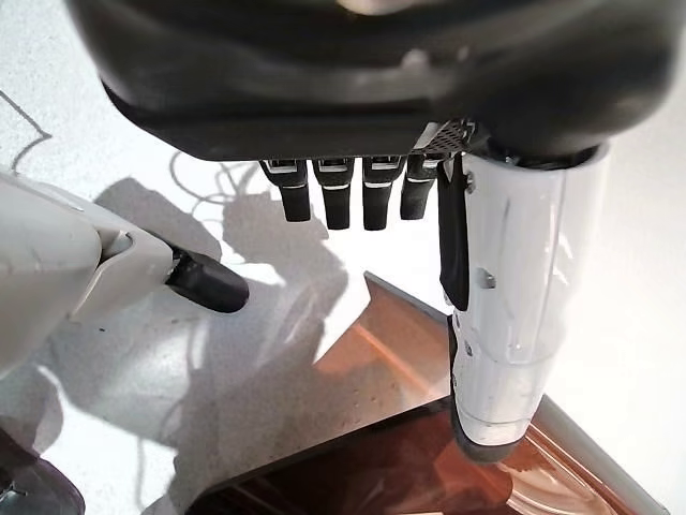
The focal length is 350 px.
| the point at (102, 118) z distance from camera | 17.8 inches. |
| dist the point at (374, 302) to the point at (272, 386) | 7.9 inches. |
| viewer distance to the point at (374, 302) | 22.3 inches. |
| distance from camera to the point at (272, 386) | 20.1 inches. |
| the point at (188, 354) depth value | 18.7 inches. |
| camera depth of the point at (309, 326) | 20.9 inches. |
